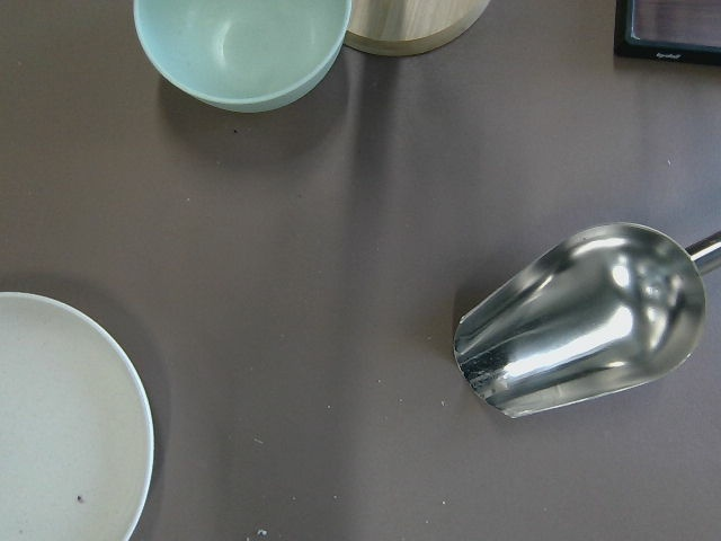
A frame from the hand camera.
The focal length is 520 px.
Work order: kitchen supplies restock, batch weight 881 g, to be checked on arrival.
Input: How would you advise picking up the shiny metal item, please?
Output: Grip it by its handle and keep it level so that it doesn't tip or scrape the table.
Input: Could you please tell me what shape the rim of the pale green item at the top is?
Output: Its rim is round.
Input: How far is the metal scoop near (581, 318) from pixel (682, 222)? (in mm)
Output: 107
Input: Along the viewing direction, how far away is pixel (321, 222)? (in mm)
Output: 361
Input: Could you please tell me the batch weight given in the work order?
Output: 881 g
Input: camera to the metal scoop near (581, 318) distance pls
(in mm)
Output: 324
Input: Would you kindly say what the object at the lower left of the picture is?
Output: A round, off-white dish
